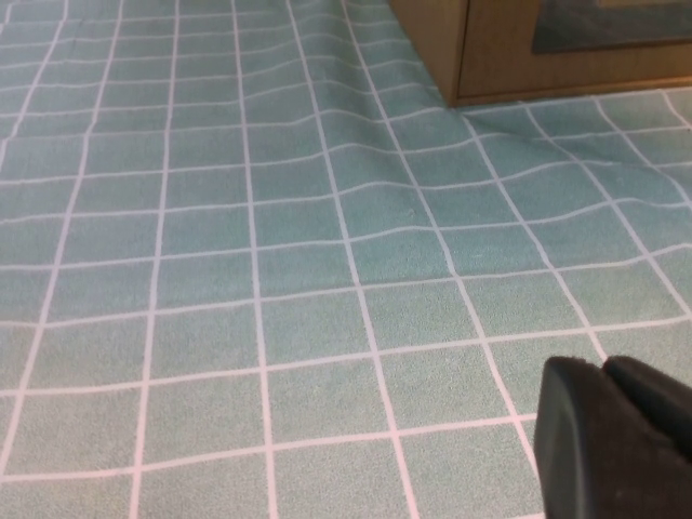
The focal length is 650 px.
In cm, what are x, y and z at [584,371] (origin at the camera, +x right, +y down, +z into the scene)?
(4.0, 1.7, 10.7)

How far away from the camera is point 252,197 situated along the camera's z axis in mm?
356

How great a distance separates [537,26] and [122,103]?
0.874 ft

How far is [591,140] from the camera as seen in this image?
0.397 metres

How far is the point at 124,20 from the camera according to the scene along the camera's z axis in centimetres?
53.2

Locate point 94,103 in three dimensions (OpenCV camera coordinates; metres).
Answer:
(-0.160, -0.108, 0.432)

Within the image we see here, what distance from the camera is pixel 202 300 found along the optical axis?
0.977 ft

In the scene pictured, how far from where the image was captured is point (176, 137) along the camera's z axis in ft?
1.315

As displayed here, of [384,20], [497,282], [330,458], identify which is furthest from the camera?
[384,20]

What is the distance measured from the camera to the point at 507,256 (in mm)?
319

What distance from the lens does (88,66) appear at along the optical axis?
47.1cm

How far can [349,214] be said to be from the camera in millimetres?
344

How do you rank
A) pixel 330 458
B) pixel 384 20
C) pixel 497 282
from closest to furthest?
pixel 330 458 < pixel 497 282 < pixel 384 20

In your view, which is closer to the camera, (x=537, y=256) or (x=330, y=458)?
(x=330, y=458)

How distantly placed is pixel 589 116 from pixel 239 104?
8.84 inches

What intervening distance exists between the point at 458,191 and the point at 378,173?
0.046 metres

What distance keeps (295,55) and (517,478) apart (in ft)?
1.126

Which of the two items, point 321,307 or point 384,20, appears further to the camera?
point 384,20

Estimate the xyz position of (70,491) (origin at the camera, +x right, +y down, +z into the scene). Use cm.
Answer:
(-9.3, 7.7, 22.9)

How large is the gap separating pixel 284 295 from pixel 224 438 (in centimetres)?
7.7

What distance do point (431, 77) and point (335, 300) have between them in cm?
22.5

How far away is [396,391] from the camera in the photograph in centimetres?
26.0
